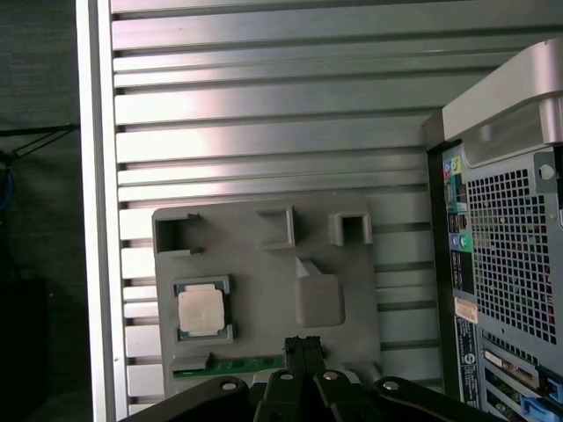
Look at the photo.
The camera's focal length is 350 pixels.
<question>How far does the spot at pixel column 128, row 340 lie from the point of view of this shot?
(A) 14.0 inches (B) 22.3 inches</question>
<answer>A</answer>
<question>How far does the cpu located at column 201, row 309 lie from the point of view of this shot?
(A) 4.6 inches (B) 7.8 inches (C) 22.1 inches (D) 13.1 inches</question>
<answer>D</answer>
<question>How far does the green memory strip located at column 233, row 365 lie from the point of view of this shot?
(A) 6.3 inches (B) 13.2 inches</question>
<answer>B</answer>
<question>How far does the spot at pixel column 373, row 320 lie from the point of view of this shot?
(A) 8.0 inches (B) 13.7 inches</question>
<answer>B</answer>
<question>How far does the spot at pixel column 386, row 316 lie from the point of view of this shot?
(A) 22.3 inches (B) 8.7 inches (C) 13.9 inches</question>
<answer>C</answer>
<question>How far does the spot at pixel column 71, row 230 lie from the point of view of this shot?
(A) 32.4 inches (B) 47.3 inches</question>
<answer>B</answer>
